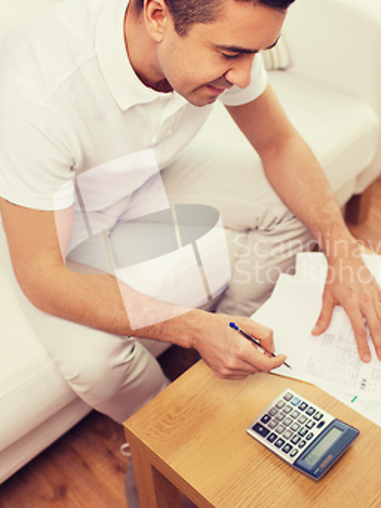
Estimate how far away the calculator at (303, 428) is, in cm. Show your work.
Opposite edges: (267, 405), (340, 457)
Physical size ≈ 12.9 cm
Apparent size = sqrt((340 - 267)^2 + (457 - 405)^2) = 90 px
Focal length ≈ 610 px
Depth = focal length * physical size / apparent size = 610 * 12.9 / 90 = 87.4 cm
